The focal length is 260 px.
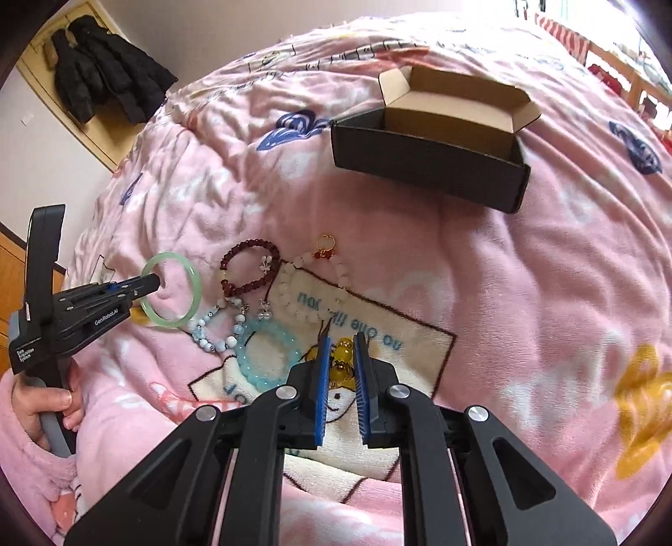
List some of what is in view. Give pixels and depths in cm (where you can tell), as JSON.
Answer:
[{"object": "open cardboard box", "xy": [432, 143], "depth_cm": 14.4}, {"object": "yellow bead bracelet", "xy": [342, 361]}]

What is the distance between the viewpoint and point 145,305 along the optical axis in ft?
0.754

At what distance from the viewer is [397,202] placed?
0.217 meters

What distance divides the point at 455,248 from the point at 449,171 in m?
0.063

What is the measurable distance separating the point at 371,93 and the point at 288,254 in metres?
0.279

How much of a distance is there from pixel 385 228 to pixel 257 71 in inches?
29.26

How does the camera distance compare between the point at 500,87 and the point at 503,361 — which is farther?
the point at 500,87

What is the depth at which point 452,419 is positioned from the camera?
0.224ft

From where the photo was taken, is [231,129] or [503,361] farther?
[231,129]

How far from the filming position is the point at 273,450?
54 mm

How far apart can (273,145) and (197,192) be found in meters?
0.132

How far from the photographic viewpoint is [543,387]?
4.76 inches

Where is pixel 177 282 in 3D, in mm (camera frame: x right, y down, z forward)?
(-193, 8, 266)

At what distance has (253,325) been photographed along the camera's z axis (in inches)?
8.87

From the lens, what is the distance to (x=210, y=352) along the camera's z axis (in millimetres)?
213

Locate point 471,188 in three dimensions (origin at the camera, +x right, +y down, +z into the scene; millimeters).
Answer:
(90, -59, 151)

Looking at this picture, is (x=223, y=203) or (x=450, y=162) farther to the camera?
(x=223, y=203)

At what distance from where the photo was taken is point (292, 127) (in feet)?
1.117
